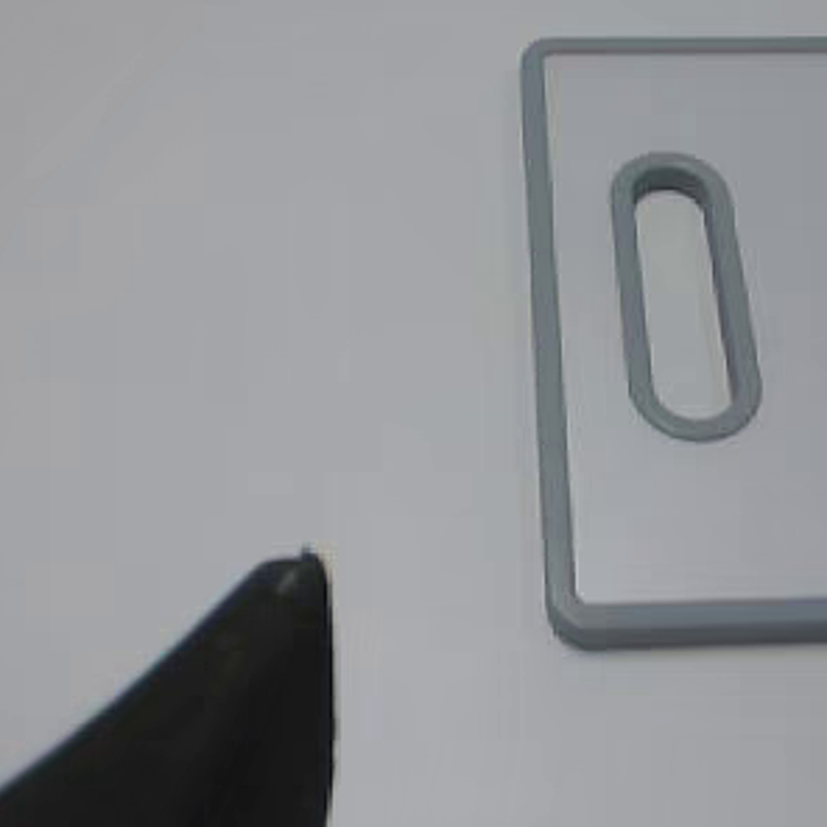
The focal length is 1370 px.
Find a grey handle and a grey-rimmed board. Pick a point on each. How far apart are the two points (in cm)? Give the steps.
Grey handle: pixel (663, 171), depth ≈ 46.9 cm
Grey-rimmed board: pixel (738, 532), depth ≈ 38.9 cm
Gap across the image ≈ 11.1 cm
Depth gap = 46.9 - 38.9 = 8.0 cm
Distance = √(gap across the image² + depth gap²) = √(11.1² + 8.0²) = 13.7 cm
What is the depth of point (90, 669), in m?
0.363
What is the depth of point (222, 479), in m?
0.398
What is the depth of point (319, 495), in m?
0.396
